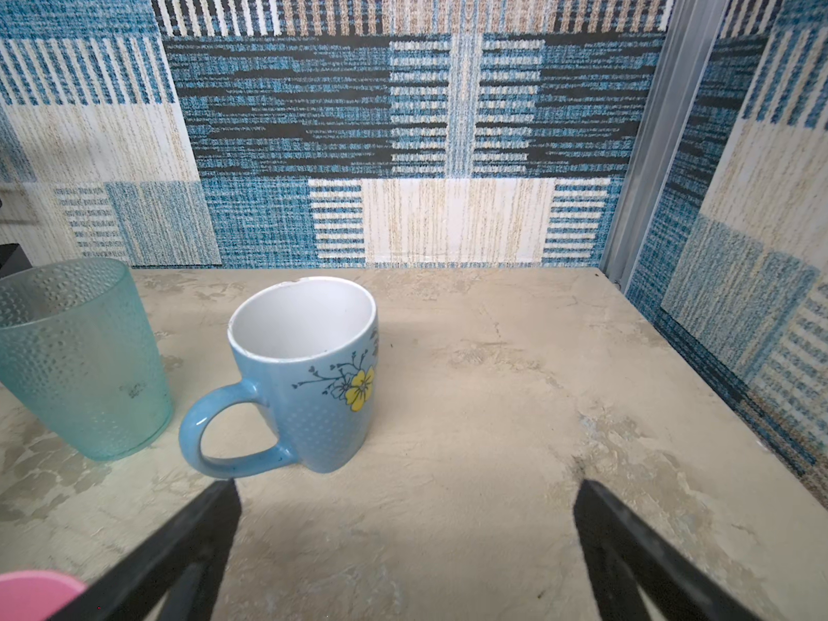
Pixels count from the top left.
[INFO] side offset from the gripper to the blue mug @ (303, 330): 7 cm left
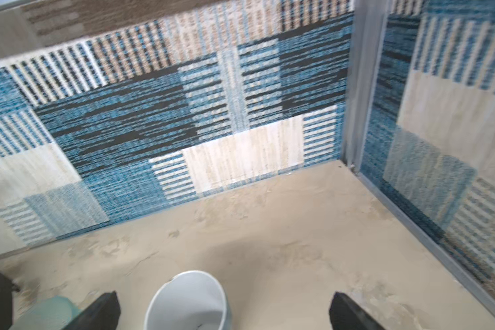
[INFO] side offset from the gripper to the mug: 5 cm left
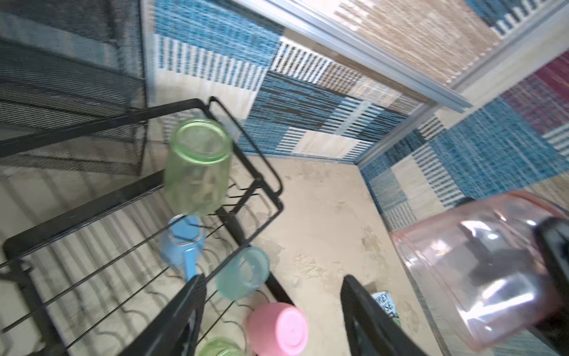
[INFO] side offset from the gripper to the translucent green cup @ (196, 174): 8 cm left
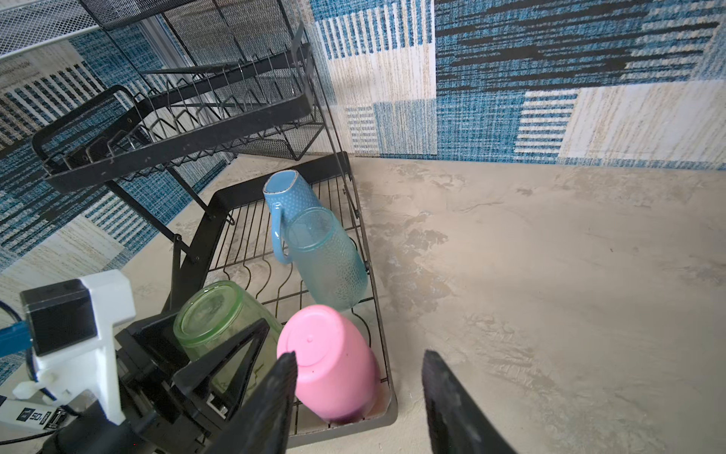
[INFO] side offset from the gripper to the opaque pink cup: 2 cm left
